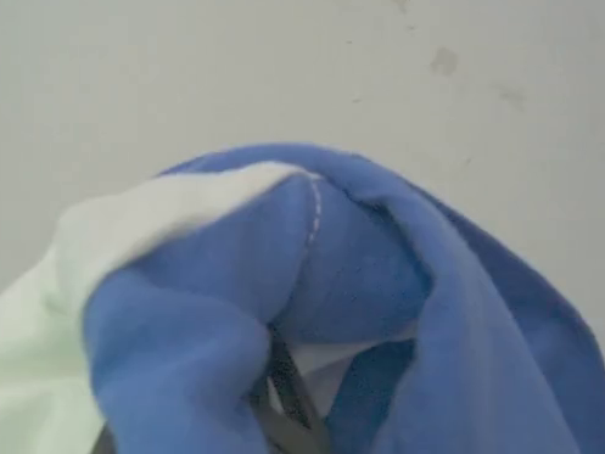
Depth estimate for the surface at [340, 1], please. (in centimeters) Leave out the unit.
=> 38.7
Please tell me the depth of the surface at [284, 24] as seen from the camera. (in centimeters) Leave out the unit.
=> 38.1
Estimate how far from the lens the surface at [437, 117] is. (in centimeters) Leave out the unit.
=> 39.8
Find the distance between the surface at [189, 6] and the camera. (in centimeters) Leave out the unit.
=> 37.1
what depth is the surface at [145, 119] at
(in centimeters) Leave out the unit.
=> 36.7
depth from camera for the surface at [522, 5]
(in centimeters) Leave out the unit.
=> 40.6
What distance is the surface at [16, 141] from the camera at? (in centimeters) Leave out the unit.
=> 35.3
